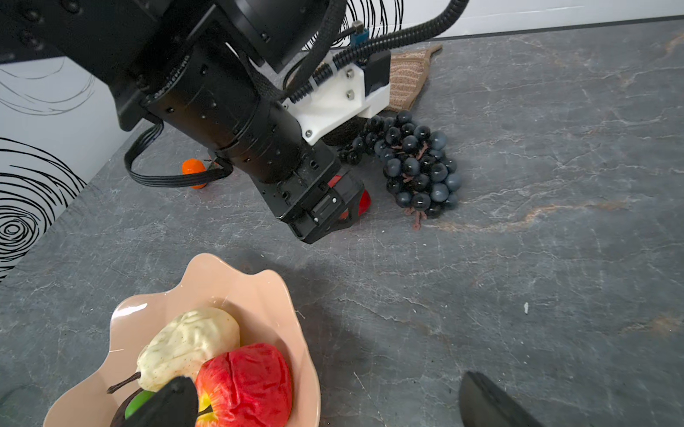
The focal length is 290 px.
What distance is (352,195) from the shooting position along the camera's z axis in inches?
9.20

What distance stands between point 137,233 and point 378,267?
390mm

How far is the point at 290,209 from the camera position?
8.65 inches

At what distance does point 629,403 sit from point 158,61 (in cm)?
34.9

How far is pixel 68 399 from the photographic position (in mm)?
243

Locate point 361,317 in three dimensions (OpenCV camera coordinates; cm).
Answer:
(1.7, 9.5, 28.0)

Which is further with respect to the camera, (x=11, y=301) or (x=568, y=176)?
(x=11, y=301)

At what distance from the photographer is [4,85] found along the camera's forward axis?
497mm

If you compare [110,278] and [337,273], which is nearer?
[337,273]

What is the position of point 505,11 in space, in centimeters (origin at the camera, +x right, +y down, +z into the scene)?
(24.9, -29.0, 46.6)

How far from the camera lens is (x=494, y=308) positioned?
0.255 m

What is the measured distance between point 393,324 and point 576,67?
374 millimetres

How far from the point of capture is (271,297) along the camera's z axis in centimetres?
26.1

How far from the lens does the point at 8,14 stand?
0.099 metres

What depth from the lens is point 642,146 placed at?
300 mm

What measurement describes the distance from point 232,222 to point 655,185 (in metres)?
0.452

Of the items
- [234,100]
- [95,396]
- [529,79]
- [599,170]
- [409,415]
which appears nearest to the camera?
[234,100]

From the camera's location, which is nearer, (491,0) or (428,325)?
(428,325)

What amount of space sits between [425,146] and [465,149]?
0.209 feet

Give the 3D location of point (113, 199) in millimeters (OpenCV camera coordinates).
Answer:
(-423, -24, 513)

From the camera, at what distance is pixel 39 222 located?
1.835ft

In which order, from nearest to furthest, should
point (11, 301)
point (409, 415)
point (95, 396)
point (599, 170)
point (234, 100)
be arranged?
point (234, 100)
point (409, 415)
point (95, 396)
point (599, 170)
point (11, 301)

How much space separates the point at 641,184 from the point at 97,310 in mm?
636
